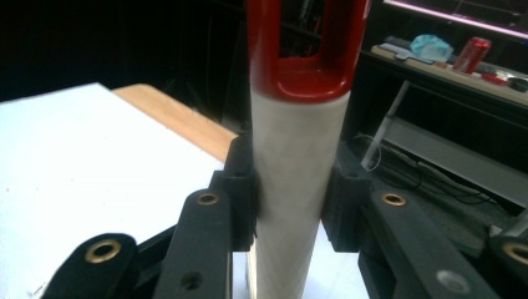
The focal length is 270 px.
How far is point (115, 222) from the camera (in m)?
0.278
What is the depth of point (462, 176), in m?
1.391
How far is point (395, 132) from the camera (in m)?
1.469
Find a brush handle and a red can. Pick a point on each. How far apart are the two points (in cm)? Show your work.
Brush handle: at (299, 162), depth ≈ 7.7 cm
Red can: at (471, 52), depth ≈ 87.6 cm
Gap in the image plane ≈ 74.5 cm
Depth gap = 87.6 - 7.7 = 79.9 cm
Distance = √(gap in the image plane² + depth gap²) = √(74.5² + 79.9²) = 109.2 cm
